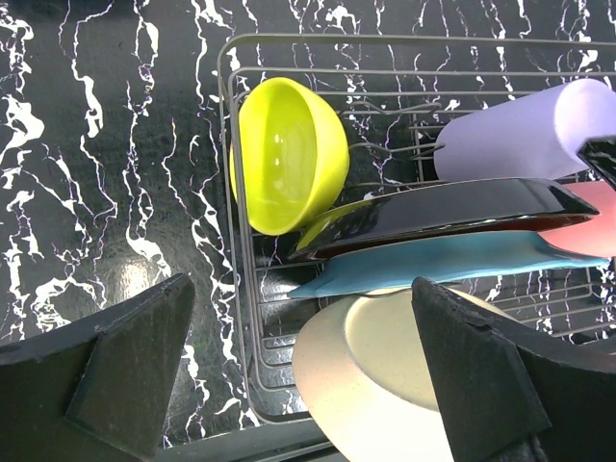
In this picture, how far from the camera is the rack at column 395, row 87 in millimetres?
About 387 mm.

Where's the rack relative to the claw, left or right?
Right.

